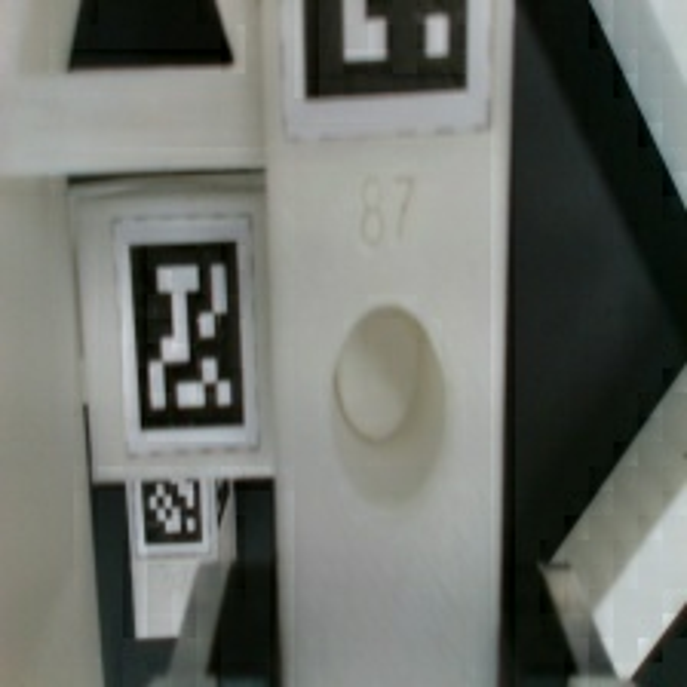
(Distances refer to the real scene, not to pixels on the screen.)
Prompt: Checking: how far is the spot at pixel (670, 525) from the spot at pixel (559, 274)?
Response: 6.1 centimeters

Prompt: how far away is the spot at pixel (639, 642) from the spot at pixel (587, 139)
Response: 10.3 centimeters

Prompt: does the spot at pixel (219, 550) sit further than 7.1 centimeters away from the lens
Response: Yes

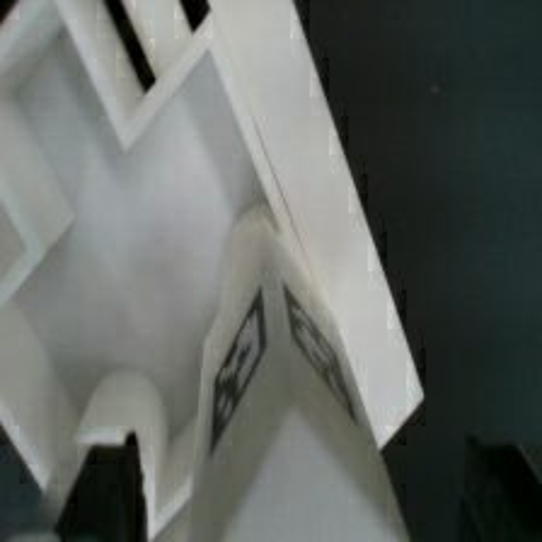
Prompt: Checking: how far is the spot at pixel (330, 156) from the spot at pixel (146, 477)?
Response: 9.3 centimeters

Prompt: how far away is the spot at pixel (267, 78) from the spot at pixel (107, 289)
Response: 8.2 centimeters

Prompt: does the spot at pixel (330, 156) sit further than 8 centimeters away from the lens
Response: Yes

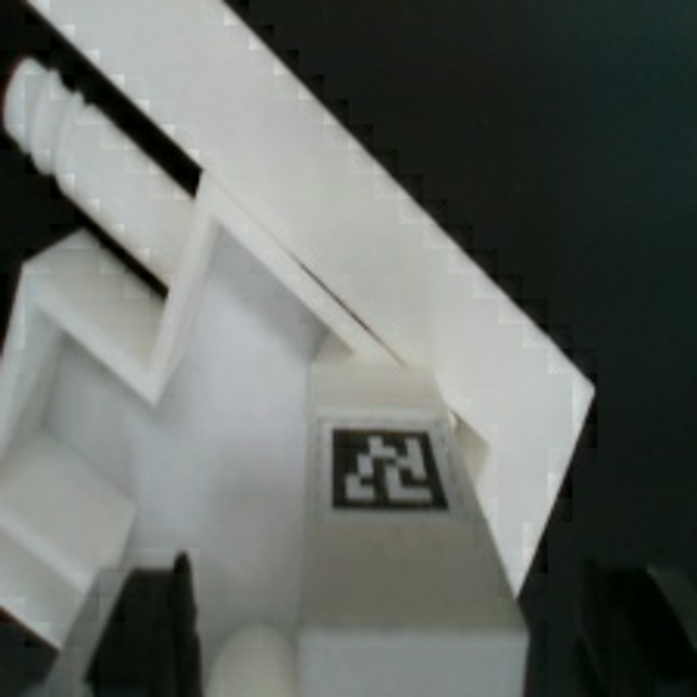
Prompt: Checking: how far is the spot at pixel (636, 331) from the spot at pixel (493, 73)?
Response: 6.7 centimeters

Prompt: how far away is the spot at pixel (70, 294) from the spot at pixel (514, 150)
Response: 12.3 centimeters

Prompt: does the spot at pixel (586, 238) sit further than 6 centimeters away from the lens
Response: Yes

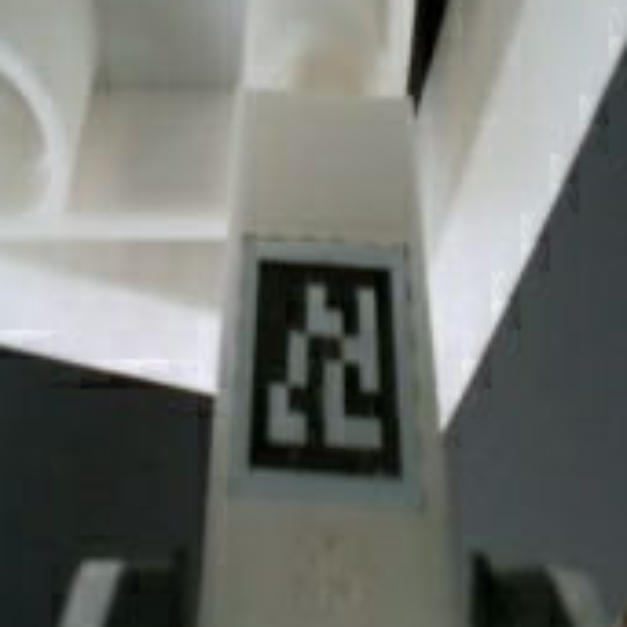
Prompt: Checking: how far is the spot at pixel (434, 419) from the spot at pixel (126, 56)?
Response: 9.6 centimeters

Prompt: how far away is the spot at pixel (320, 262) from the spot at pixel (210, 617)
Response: 3.7 centimeters

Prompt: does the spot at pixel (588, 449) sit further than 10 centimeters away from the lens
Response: Yes

